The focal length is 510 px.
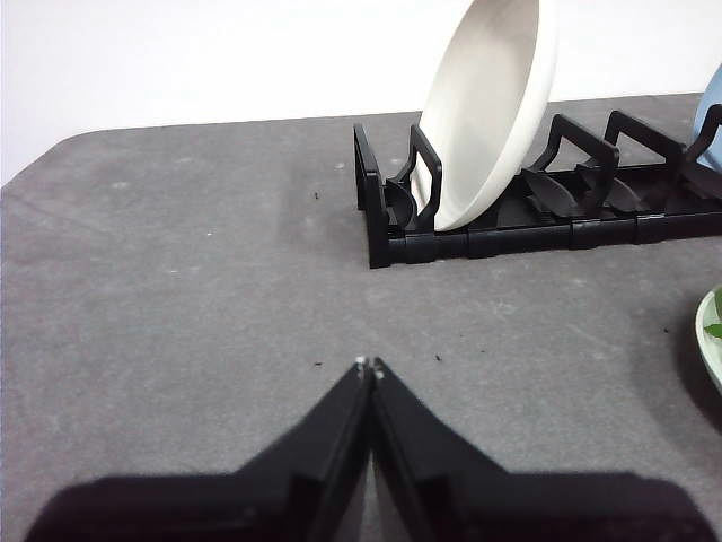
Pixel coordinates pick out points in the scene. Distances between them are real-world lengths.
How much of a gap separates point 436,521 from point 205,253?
38.5 centimetres

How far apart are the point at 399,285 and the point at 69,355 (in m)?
0.218

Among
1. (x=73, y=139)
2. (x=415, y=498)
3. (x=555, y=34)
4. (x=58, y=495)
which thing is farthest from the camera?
(x=73, y=139)

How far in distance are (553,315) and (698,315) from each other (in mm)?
80

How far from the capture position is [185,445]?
25.9 cm

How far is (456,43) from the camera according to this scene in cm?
45.9

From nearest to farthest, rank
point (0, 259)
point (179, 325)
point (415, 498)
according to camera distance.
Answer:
point (415, 498) < point (179, 325) < point (0, 259)

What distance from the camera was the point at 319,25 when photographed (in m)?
0.687

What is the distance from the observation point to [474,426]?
264 millimetres

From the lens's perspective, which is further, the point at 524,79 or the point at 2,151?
the point at 2,151

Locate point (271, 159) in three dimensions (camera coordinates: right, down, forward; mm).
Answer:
(-115, -131, 600)

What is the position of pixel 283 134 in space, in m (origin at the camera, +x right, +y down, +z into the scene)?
(-0.113, -0.181, 0.678)

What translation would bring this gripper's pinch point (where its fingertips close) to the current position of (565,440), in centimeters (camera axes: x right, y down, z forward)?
(9.7, 5.7, 12.2)

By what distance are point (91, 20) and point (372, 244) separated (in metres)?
0.535

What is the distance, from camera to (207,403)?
0.923 ft

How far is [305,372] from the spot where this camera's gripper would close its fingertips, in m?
0.174

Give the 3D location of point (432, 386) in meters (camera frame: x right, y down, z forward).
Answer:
(0.036, 0.065, 0.288)

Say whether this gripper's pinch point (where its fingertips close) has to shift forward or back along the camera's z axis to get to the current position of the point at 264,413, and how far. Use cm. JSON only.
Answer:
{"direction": "forward", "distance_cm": 14.1}

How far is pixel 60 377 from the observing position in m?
0.302

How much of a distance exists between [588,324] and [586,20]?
1.899 ft

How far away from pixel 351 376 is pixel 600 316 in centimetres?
26.7

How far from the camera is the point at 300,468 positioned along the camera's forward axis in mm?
79

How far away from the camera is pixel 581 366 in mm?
298

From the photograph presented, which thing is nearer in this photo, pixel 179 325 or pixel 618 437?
pixel 618 437

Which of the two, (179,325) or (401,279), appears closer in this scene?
(179,325)

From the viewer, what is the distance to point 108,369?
1.004ft

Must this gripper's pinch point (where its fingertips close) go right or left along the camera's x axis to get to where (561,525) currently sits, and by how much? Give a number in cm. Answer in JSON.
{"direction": "right", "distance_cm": 1.9}
